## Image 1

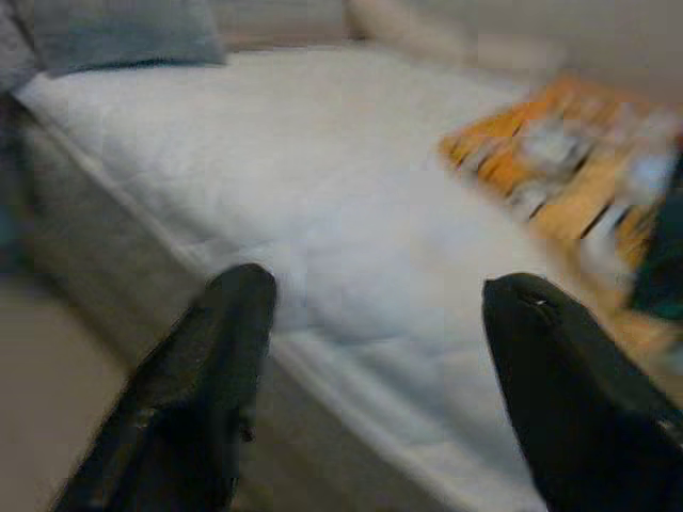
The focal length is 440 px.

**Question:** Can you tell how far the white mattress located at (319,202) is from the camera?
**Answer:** About 59.2 centimeters from the camera.

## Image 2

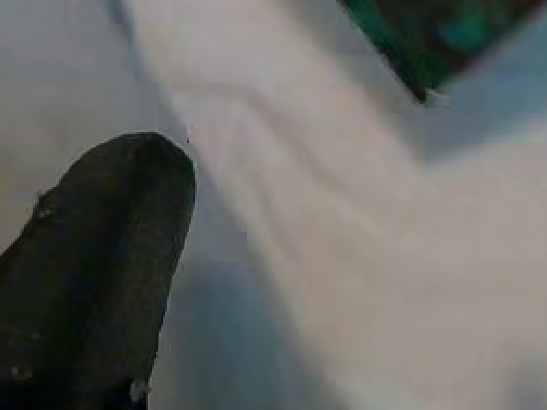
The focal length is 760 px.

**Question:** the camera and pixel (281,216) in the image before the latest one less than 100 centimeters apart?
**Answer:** Yes.

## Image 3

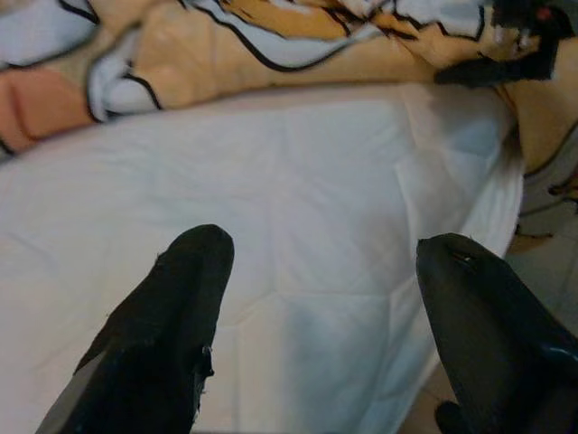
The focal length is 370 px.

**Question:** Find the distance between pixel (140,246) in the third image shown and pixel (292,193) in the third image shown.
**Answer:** It's about 12.5 centimeters.

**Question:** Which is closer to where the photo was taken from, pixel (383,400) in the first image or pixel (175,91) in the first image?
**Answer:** Pixel (383,400) in the first image, I think.

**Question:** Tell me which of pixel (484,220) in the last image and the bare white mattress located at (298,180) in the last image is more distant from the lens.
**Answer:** I'd go with pixel (484,220) in the last image.

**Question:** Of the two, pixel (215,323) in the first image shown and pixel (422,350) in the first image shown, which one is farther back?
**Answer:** Probably pixel (422,350) in the first image shown.

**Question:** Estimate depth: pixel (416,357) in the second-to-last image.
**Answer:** Estimated at 23.6 centimeters.

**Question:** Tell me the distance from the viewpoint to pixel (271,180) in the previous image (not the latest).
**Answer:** Its depth is about 26.7 centimeters.

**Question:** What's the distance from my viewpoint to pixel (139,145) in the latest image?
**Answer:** Around 33.9 centimeters.

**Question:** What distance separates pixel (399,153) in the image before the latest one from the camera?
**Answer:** Close to 25.6 centimeters.

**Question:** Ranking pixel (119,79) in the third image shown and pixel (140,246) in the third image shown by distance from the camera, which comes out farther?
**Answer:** Pixel (119,79) in the third image shown, by depth.

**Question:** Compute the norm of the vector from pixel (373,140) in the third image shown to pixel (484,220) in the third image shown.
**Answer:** Around 16.2 centimeters, point to point.

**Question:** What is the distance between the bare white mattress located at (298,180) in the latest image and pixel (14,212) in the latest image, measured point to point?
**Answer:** roughly 23.8 centimeters

